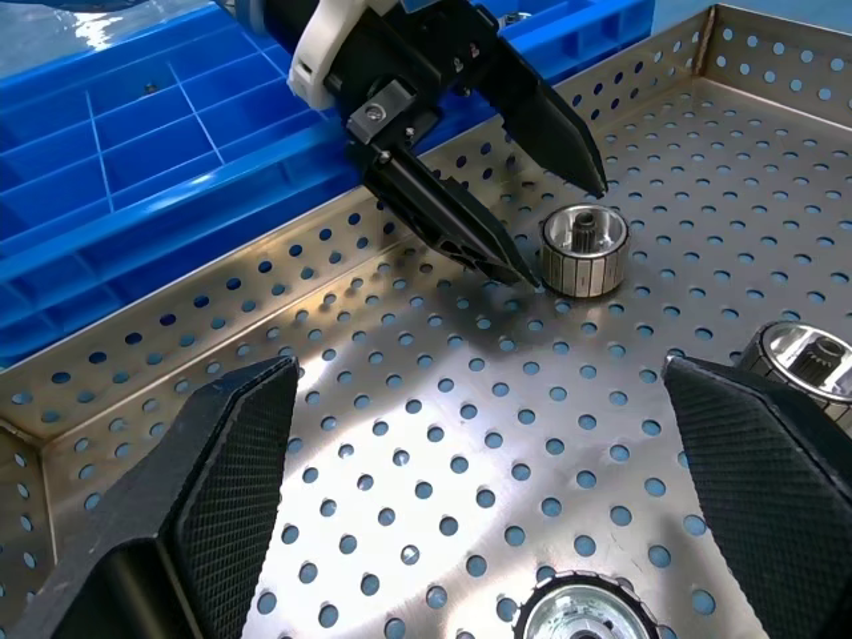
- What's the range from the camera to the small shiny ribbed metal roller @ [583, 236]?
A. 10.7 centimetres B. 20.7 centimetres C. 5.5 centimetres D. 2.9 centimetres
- B
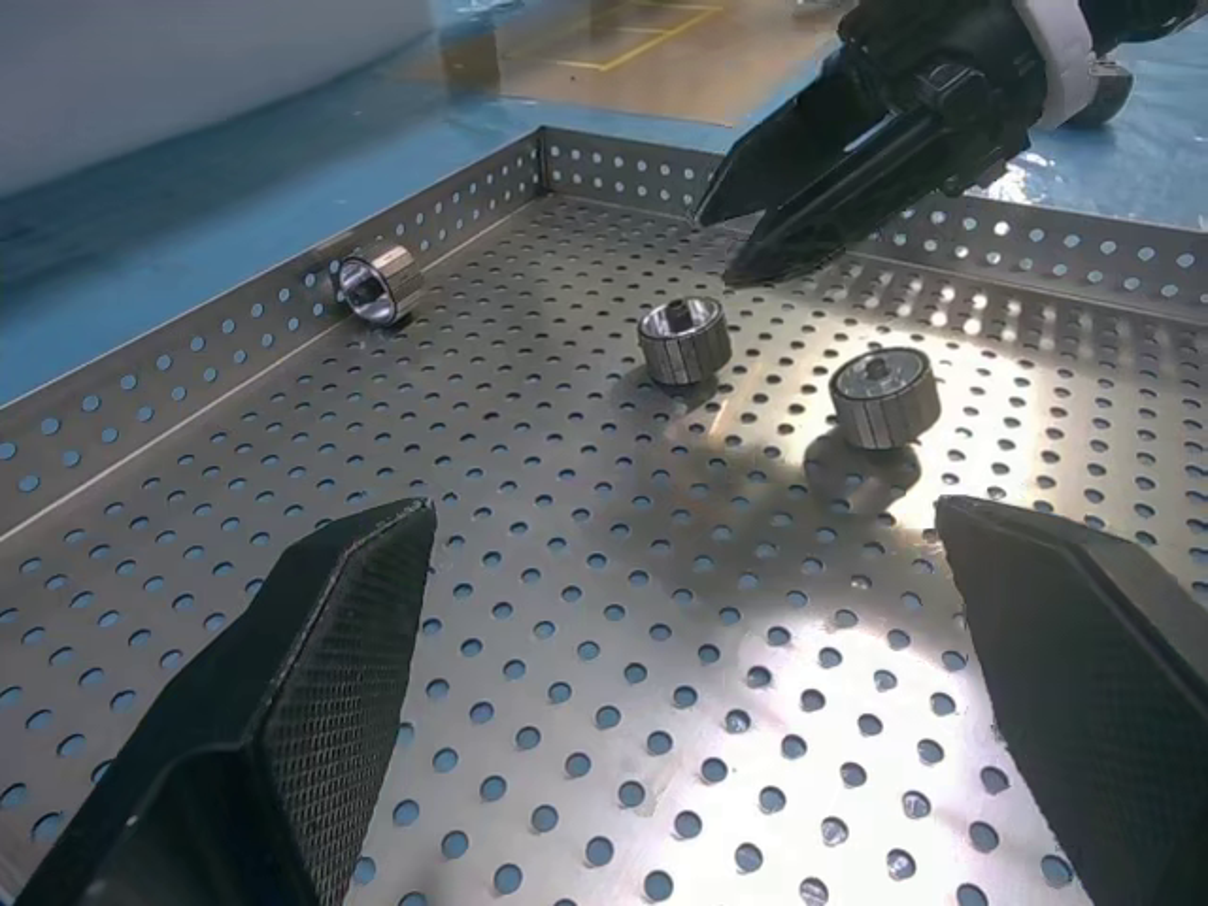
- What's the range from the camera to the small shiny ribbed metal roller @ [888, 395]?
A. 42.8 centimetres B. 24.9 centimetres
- B
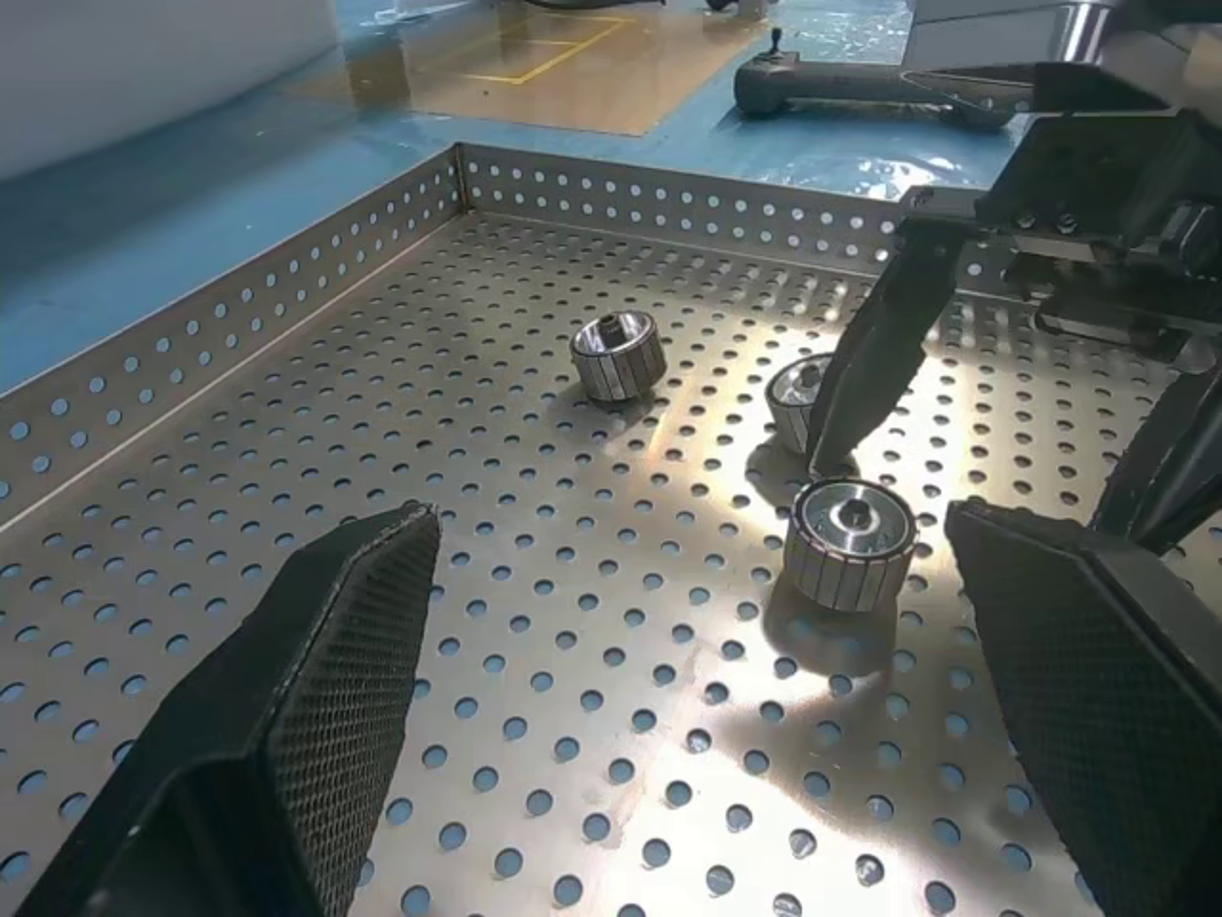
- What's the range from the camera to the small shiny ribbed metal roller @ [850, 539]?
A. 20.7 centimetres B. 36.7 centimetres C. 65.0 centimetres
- A
